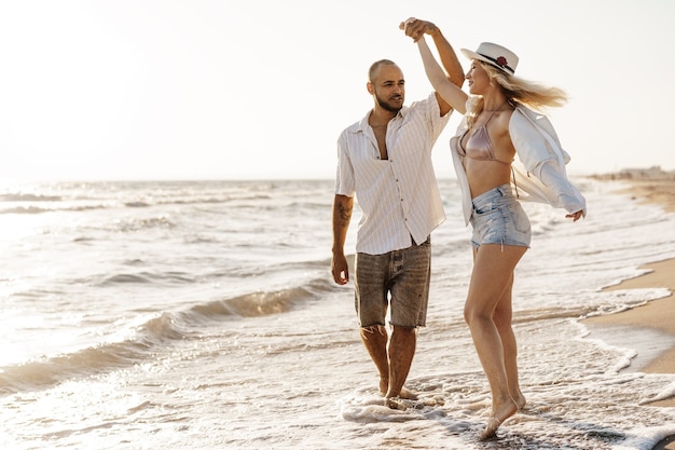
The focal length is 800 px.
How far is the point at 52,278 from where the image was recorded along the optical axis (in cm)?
1234

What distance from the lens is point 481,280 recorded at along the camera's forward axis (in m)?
4.29

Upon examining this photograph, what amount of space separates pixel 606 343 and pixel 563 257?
25.1 ft

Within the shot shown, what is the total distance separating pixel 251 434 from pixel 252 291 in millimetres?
6360

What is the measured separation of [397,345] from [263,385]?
1.57 m

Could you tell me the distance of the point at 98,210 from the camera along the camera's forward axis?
37.5m

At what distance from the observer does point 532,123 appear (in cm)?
423

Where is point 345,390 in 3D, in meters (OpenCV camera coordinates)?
(0.06, 1.21, 5.88)

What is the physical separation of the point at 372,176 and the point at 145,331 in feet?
13.6

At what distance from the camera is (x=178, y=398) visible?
5996mm

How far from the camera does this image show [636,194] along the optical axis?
1702 inches

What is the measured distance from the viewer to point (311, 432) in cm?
479

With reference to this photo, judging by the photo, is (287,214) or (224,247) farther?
(287,214)

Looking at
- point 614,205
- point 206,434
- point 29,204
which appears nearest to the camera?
point 206,434

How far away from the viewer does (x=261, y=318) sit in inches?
387

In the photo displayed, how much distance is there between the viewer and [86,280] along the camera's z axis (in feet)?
40.0

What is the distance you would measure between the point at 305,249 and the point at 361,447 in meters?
14.1

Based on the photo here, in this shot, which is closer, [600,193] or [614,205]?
[614,205]

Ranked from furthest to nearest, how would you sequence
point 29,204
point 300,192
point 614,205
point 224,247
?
point 300,192 → point 29,204 → point 614,205 → point 224,247

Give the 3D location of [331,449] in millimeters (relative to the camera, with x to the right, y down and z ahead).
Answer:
(-32, 1228, 4391)

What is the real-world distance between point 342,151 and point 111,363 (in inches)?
135

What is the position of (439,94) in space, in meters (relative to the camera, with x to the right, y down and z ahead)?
(0.64, -0.81, 5.00)

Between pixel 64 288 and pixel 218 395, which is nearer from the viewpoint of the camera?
pixel 218 395
